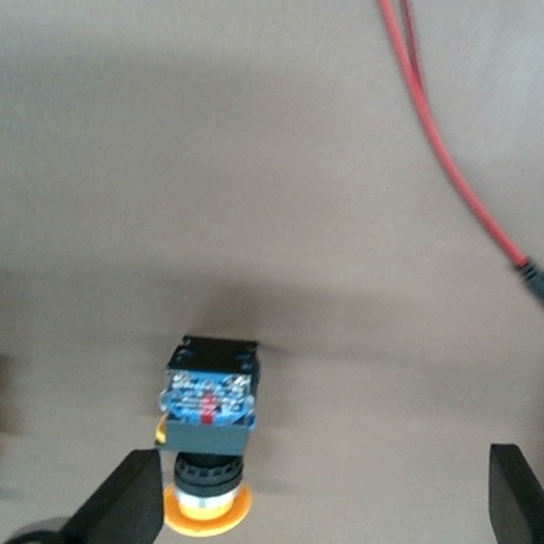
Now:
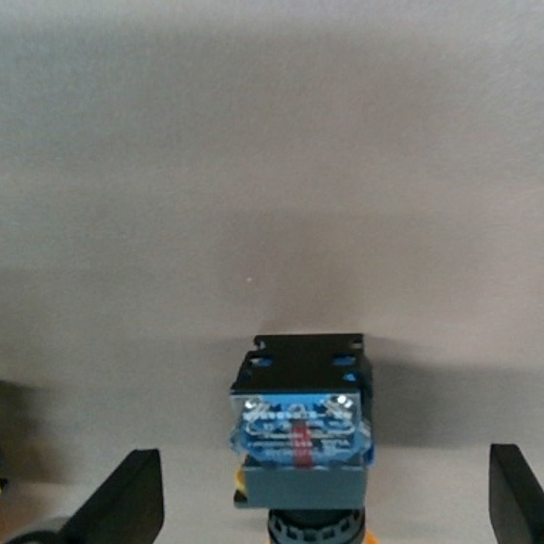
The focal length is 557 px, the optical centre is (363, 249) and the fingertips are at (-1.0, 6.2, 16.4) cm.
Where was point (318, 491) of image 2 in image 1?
[214, 441]
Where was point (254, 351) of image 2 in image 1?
[182, 345]
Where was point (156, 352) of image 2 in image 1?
[110, 340]
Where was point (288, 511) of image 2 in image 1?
[191, 454]
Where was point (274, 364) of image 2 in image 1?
[195, 354]
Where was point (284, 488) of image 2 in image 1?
[191, 437]
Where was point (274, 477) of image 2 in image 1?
[186, 429]
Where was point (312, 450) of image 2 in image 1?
[214, 411]
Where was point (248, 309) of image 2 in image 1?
[179, 318]
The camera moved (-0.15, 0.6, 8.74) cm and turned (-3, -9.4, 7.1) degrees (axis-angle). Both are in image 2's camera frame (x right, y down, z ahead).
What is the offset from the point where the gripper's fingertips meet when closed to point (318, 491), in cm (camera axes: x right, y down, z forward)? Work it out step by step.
Same point in image 1: (214, 441)
Lens distortion: small
Without the rotation = (214, 441) rotated by (3, 9.4, -7.1) degrees = (332, 415)
Parallax in y = 415 − 491 = -76 px
Pixels from centre = 415 − 249 = 166 px
Depth = (focal length × move down − pixels from centre × move ahead) ÷ parallax = (557 × 0.6 − 166 × 8.74) ÷ (-76) = (334.2 − 1450.84) ÷ (-76) = -1116.64 ÷ (-76) = 14.7 cm
Right of the camera = (x − centre x) × depth ÷ focal length = (318 − 363) × 14.7 ÷ 557 = -1.2 cm
Down from the camera = (y − centre y) × depth ÷ focal length = (491 − 249) × 14.7 ÷ 557 = 6.4 cm
From the fingertips = (right, down, depth) − fingertips = (-1.2, 6.4, 14.7) − (-1.0, 6.2, 16.4) = (-0.2, 0.2, -1.7) cm
If I closed now, would that point be between the fingertips? yes
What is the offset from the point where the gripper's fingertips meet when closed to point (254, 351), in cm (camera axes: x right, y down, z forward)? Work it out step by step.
Same point in image 1: (182, 345)
Lens distortion: small
Without the rotation = (182, 345) rotated by (3, 9.4, -7.1) degrees = (290, 327)
Parallax in x = 290 − 254 = 36 px
Pixels from centre = 290 − 363 = -73 px
Depth = (focal length × move right − pixels from centre × move ahead) ÷ parallax = (557 × (-0.15) − (-73) × 8.74) ÷ 36 = (-83.55 − (-638.02)) ÷ 36 = 554.47 ÷ 36 = 15.4 cm
Right of the camera = (x − centre x) × depth ÷ focal length = (254 − 363) × 15.4 ÷ 557 = -3.0 cm
Down from the camera = (y − centre y) × depth ÷ focal length = (351 − 249) × 15.4 ÷ 557 = 2.8 cm
From the fingertips = (right, down, depth) − fingertips = (-3.0, 2.8, 15.4) − (-1.0, 6.2, 16.4) = (-2.0, -3.4, -1.0) cm
If I closed now, would that point be between the fingertips? no
